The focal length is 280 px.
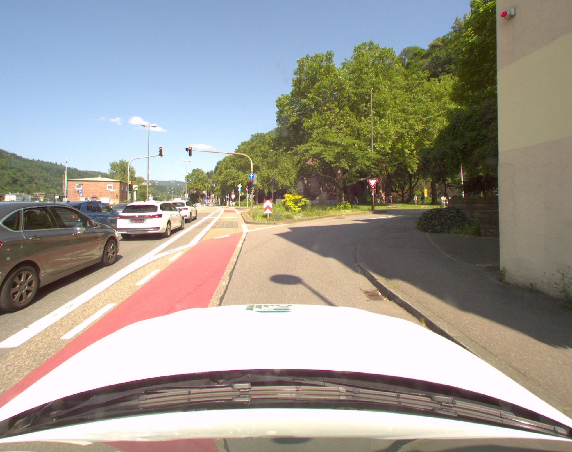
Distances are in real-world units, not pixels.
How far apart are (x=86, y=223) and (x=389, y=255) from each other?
686 cm

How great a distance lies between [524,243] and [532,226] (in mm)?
270

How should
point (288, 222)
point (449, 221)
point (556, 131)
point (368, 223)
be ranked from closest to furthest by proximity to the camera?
point (556, 131) → point (449, 221) → point (368, 223) → point (288, 222)

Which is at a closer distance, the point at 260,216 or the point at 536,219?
the point at 536,219

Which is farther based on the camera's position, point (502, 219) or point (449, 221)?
point (449, 221)

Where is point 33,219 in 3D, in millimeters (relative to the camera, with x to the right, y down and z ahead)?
(-4374, -113, 4575)

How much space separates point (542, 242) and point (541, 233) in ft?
0.42

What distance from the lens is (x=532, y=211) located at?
432 cm

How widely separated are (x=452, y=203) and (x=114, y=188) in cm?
6996

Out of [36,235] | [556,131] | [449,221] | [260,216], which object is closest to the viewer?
[556,131]

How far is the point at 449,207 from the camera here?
36.6 feet

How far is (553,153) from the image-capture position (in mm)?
3957

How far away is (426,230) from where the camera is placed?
1096cm

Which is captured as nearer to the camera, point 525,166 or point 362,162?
point 525,166

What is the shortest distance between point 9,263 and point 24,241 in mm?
377

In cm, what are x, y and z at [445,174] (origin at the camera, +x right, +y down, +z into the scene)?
(756, -246, 1391)

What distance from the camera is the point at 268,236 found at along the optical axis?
1090 cm

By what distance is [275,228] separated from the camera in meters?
13.7

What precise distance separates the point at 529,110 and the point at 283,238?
7.65 meters

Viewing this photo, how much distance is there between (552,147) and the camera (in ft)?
13.0

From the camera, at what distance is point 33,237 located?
4.07 metres

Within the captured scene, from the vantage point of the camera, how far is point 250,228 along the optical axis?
553 inches

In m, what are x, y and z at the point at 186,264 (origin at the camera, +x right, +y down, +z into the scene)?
(-2.39, 0.89, 6.63)
